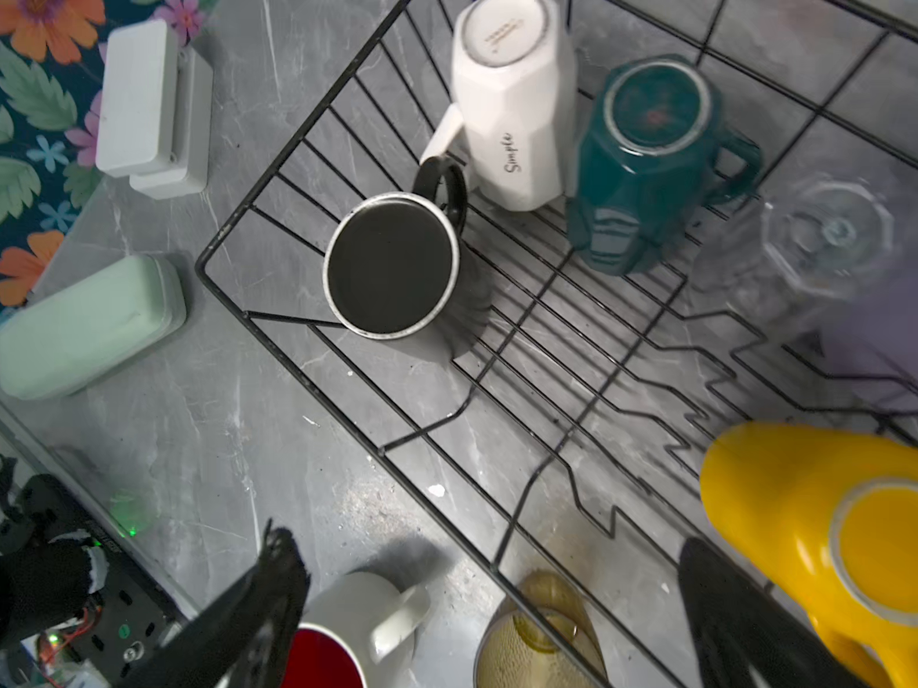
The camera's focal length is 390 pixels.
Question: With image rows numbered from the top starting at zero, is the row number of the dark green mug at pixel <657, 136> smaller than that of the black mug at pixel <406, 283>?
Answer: Yes

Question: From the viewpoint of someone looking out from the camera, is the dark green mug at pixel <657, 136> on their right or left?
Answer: Right

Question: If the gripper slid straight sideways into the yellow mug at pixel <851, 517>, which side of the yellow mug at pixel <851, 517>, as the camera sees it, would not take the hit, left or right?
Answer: Right

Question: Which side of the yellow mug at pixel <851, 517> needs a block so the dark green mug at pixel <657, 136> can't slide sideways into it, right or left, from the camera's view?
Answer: Left

